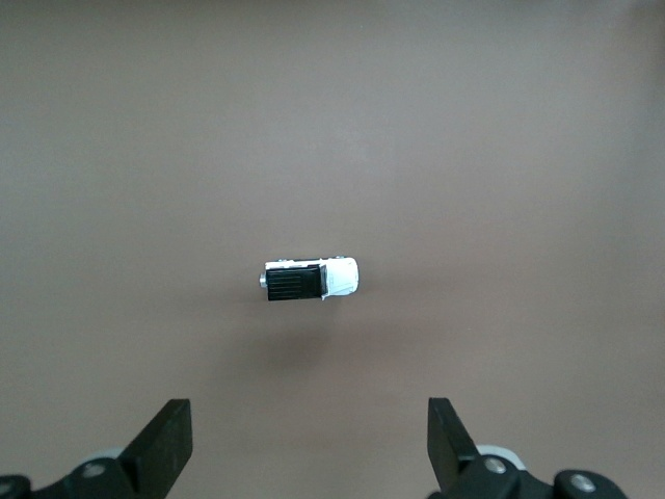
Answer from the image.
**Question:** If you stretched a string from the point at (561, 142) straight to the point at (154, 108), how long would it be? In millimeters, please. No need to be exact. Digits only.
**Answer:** 558

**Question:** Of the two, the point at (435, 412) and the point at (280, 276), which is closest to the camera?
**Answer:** point at (435, 412)

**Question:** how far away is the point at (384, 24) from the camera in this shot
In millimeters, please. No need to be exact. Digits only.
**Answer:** 530

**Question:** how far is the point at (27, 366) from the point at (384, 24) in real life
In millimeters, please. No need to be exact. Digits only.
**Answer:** 693

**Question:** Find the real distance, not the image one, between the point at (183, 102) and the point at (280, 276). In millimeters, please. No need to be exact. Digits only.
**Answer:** 267

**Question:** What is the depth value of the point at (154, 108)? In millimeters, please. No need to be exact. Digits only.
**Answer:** 536

